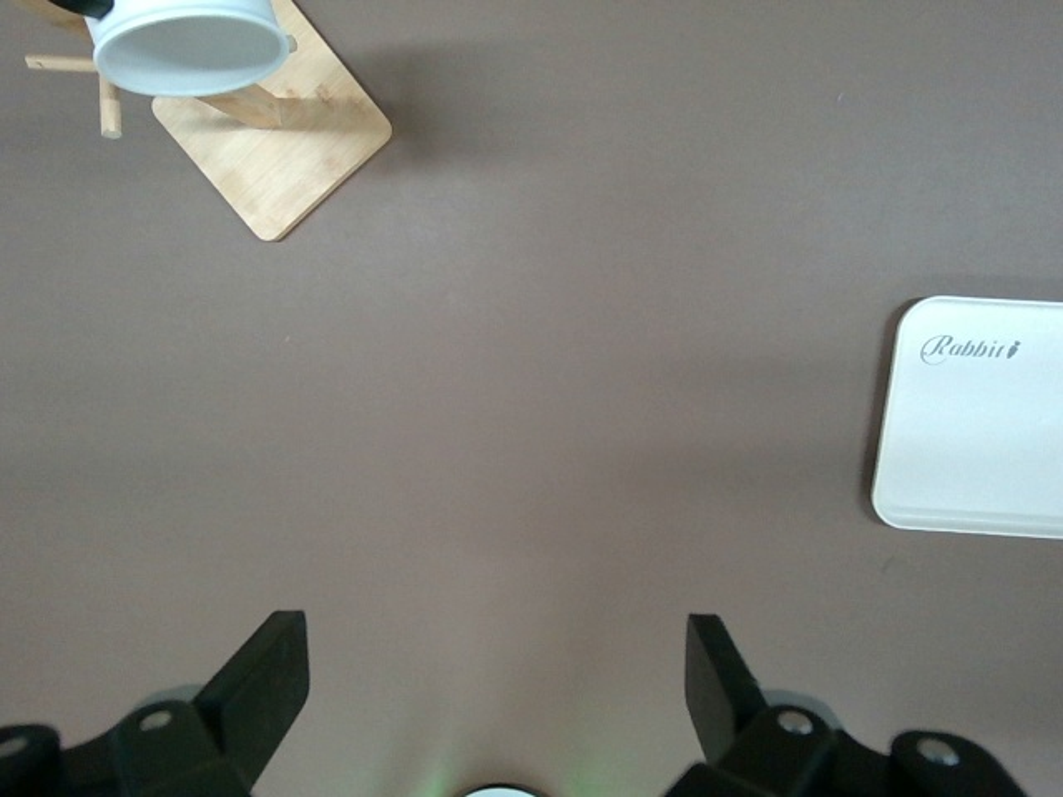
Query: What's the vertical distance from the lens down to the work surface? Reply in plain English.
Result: It's 0.608 meters up.
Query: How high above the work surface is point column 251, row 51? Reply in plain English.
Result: Its height is 0.243 meters.
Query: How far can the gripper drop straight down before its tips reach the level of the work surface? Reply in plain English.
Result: I'd estimate 0.458 meters.
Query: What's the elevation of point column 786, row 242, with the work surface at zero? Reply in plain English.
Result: Its height is 0.000 meters.
